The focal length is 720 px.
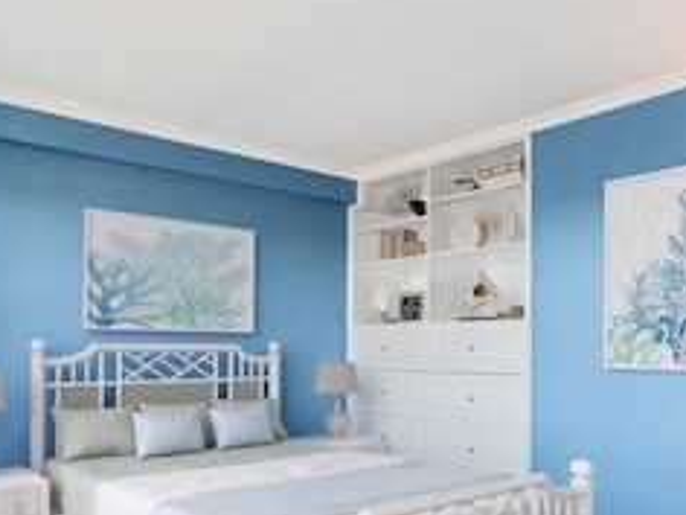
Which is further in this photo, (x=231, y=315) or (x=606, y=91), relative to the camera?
(x=231, y=315)

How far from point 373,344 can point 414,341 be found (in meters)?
0.45

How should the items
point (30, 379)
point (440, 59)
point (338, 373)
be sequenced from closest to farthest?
point (440, 59)
point (30, 379)
point (338, 373)

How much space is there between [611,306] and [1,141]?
3488mm

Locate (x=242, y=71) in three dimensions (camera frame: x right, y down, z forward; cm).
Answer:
(-48, -90, 371)

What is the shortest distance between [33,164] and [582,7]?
3091mm

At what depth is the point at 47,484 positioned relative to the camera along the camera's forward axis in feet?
11.8

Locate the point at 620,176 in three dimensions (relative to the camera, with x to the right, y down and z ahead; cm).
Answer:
(151, -42, 383)

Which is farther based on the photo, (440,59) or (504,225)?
(504,225)

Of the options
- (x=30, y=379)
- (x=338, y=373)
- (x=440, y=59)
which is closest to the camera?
(x=440, y=59)

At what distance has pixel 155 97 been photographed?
411cm

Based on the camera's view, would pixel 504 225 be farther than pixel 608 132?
Yes

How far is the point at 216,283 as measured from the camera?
4928 millimetres

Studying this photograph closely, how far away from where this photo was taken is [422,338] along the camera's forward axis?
4.93 metres

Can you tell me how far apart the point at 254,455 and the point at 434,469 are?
42.8 inches

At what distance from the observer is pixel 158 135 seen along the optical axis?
4586 mm

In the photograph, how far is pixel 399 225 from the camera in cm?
537

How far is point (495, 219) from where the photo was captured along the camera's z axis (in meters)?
4.81

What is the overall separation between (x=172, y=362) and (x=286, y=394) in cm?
94

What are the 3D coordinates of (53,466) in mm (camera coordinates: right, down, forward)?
(-1514, 1126, 3791)

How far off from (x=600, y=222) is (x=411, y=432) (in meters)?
2.00

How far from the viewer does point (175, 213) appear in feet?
15.8

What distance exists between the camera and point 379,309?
537 cm
